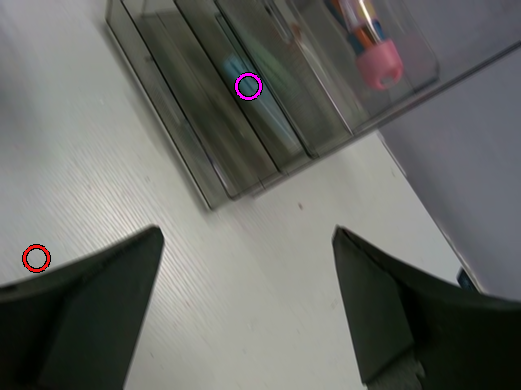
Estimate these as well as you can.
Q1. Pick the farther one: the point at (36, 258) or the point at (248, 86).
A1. the point at (248, 86)

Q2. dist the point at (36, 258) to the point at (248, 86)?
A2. 24.0 cm

